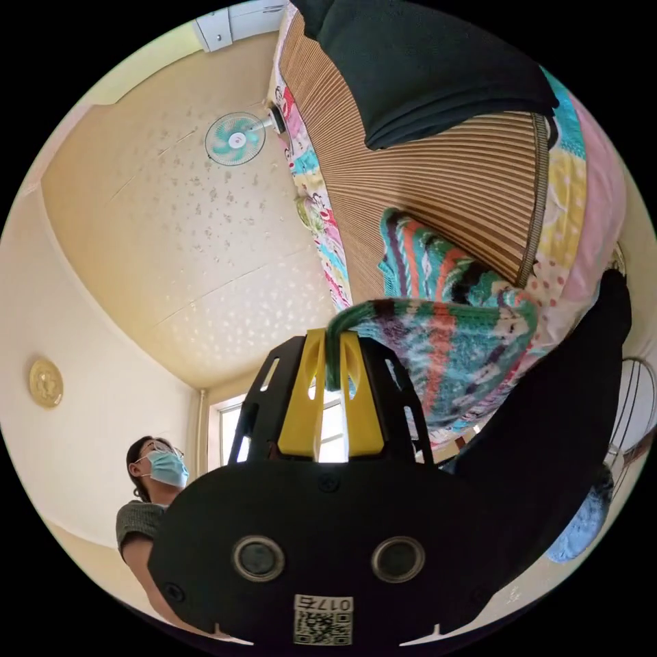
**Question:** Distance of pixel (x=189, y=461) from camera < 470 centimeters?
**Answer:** Yes

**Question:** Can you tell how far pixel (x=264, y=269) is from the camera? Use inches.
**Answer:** About 68.3 inches.

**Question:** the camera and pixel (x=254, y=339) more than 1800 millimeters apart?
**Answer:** Yes

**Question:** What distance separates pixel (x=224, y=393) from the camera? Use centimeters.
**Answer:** 259.5 centimeters, roughly.

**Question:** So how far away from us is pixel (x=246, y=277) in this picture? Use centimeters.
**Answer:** Roughly 173.3 centimeters.

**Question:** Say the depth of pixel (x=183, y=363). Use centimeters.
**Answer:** 219.8 centimeters, roughly.

